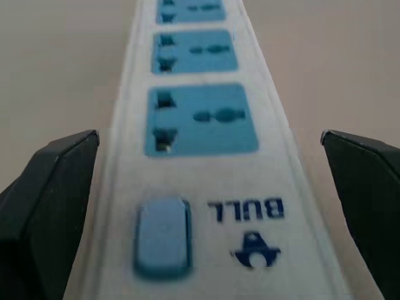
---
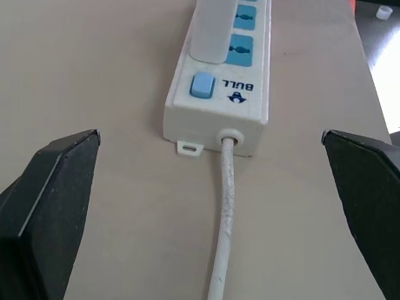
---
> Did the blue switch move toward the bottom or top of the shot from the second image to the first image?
bottom
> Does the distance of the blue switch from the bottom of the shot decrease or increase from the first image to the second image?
increase
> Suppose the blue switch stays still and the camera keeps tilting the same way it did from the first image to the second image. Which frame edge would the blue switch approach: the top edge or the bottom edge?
the top edge
